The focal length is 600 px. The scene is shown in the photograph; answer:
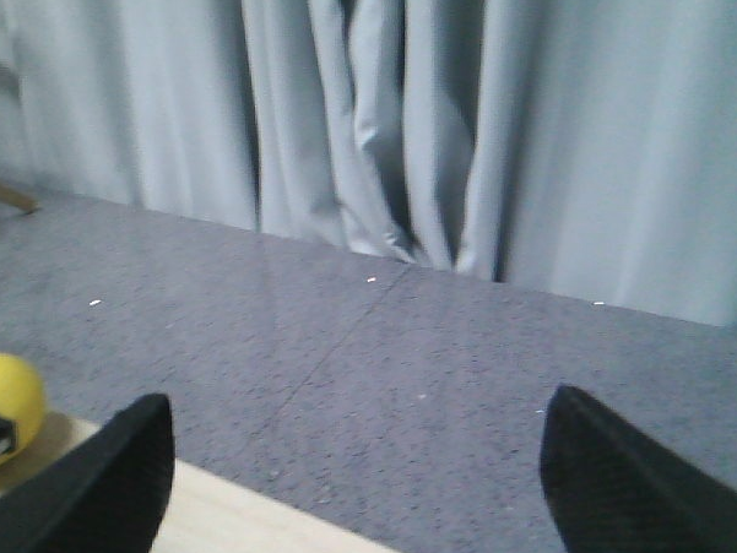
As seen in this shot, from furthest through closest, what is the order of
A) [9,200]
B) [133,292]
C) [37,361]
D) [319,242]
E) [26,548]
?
[9,200], [319,242], [133,292], [37,361], [26,548]

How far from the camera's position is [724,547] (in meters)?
0.066

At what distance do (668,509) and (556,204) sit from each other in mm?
520

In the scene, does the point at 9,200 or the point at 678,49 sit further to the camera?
the point at 9,200

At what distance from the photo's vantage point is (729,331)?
20.15 inches

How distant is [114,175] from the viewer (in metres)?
0.818

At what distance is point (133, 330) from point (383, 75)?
323mm

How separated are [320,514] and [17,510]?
0.308 meters

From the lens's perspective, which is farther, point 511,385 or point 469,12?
point 469,12

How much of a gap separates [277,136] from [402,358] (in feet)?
0.936

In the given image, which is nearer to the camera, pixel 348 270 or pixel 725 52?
pixel 725 52

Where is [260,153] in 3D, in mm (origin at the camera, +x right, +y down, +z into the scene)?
(-123, -139, 681)

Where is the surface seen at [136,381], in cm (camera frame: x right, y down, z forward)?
(-18.4, 8.4, 48.0)

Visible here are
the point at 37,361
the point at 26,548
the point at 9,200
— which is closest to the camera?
the point at 26,548

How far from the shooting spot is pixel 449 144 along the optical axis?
0.558 m

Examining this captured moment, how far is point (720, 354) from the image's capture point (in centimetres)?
48.5

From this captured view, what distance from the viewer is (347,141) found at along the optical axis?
1.950 feet

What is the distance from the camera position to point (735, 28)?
0.422m

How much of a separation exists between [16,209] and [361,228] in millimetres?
496

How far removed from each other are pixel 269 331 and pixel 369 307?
9.7 cm

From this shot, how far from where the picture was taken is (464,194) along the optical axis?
59.2 cm

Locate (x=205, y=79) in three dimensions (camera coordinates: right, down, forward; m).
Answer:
(-0.181, -0.219, 0.666)

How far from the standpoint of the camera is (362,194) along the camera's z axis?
61.9cm
